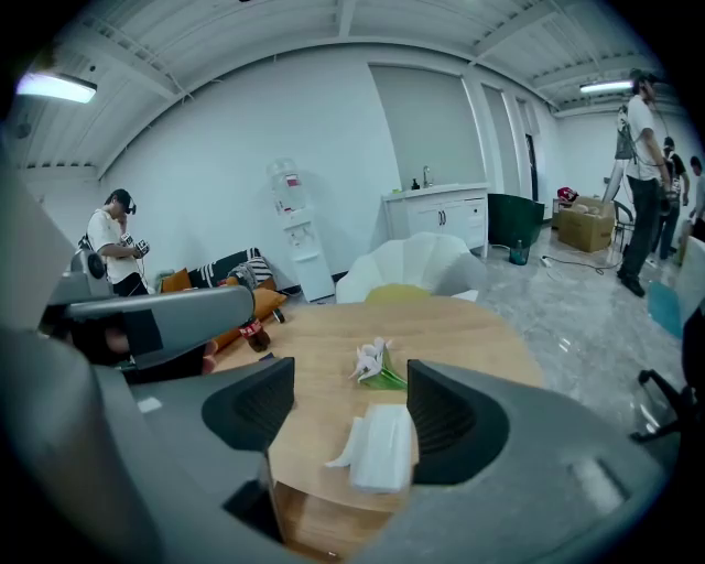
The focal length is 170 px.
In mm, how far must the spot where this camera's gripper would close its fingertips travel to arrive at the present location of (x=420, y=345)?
301

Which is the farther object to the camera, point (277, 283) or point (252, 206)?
point (277, 283)

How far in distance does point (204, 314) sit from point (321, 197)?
5.551 ft

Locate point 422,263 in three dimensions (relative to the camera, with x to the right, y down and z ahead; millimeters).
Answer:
(488, -95, 1032)

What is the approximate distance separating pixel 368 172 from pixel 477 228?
1234mm

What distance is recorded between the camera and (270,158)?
1.324m

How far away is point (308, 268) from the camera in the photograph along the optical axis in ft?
4.797

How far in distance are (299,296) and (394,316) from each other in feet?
4.871

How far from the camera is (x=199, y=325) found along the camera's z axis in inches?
2.72

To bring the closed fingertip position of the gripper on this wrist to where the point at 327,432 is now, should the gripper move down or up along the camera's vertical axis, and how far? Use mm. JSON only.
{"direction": "down", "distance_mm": 203}

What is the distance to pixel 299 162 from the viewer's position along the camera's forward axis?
4.545 ft

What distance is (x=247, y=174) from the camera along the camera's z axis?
134.7cm

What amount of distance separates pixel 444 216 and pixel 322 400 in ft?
5.145

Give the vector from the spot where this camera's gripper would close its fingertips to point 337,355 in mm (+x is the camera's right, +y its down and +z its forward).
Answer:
(-17, 129, 266)

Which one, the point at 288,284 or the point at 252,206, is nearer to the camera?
the point at 252,206

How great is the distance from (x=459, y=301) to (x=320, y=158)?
1675mm

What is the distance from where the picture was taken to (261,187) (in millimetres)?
1422

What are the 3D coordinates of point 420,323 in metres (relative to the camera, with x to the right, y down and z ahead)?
(0.185, 0.115, 0.397)

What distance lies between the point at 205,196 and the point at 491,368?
7.672 feet

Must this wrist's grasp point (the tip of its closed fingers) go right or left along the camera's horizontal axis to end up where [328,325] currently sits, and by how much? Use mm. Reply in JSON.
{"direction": "left", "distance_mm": 50}

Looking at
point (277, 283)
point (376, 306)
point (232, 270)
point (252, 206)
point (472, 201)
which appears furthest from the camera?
point (277, 283)

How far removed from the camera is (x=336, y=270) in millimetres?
1849

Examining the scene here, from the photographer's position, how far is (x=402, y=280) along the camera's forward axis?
110.3cm

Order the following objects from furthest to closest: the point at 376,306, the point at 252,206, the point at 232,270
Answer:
1. the point at 252,206
2. the point at 232,270
3. the point at 376,306

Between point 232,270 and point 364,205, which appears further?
point 364,205

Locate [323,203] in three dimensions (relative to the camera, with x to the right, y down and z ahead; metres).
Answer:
(-0.243, -0.747, 1.564)

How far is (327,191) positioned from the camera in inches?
60.09
